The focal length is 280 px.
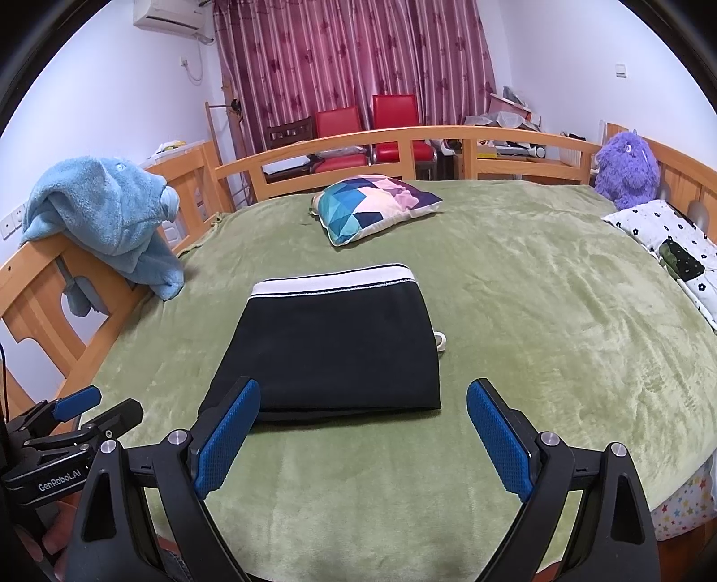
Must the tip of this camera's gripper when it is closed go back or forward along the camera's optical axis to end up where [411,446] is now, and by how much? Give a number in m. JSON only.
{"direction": "forward", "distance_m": 0.169}

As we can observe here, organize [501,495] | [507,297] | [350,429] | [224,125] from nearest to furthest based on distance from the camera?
[501,495]
[350,429]
[507,297]
[224,125]

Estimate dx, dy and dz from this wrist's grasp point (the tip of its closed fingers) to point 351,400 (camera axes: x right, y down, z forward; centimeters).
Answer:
(-1.7, 7.8, 18.8)

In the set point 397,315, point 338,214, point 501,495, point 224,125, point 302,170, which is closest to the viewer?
point 501,495

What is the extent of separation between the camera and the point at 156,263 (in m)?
0.647

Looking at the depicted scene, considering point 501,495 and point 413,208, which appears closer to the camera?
point 501,495

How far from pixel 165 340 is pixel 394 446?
1.828ft

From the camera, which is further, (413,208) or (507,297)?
(413,208)

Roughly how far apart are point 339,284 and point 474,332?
24.0 centimetres

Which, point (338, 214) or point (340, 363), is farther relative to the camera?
point (338, 214)

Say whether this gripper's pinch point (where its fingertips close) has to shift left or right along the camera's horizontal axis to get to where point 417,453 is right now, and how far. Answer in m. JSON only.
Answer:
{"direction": "right", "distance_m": 0.062}

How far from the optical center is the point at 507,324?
1.402 ft

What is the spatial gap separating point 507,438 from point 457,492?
0.247m

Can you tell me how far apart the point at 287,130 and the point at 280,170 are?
57.0 cm

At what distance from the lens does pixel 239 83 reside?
1701mm

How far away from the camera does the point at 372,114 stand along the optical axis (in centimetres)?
190.4

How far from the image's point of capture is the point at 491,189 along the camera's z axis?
3.078 feet

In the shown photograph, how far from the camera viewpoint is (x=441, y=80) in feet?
5.653

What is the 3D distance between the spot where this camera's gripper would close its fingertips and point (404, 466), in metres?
0.217

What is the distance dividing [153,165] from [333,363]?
961 mm

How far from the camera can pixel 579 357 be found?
1.115ft

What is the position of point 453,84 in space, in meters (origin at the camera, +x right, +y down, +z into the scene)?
(0.778, -1.920, 1.743)

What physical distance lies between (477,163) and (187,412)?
1274 millimetres

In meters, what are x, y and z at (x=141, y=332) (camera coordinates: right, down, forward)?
(-0.595, 0.073, 0.559)

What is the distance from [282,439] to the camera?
32.2cm

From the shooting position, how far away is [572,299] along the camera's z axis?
1.454 ft

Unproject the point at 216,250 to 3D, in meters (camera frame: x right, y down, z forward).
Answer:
(-0.527, -0.196, 0.876)
